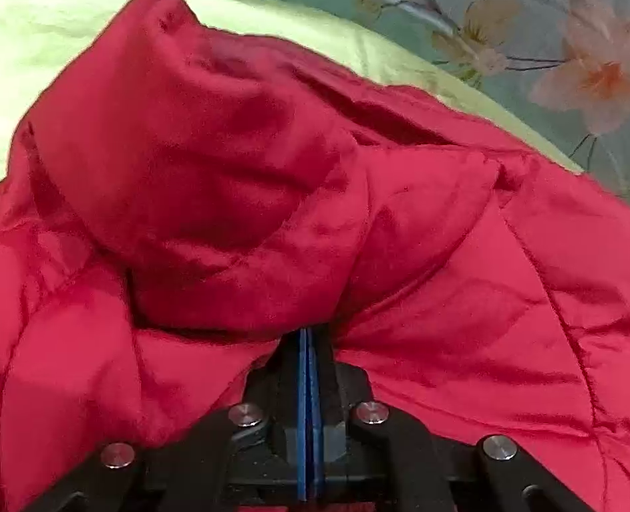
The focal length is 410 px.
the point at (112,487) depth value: 2.3 inches
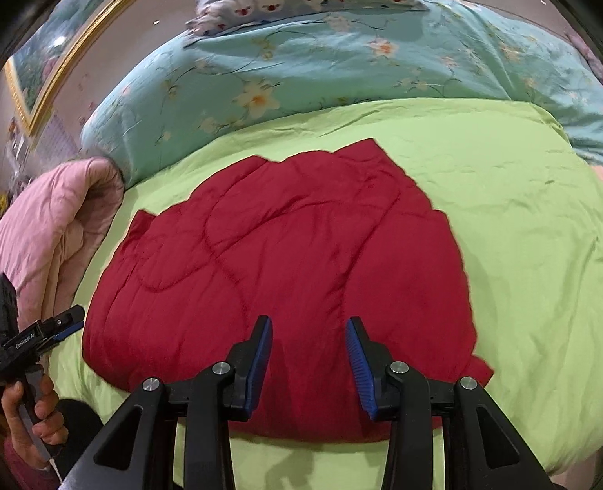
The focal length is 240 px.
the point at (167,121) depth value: 20.9 inches
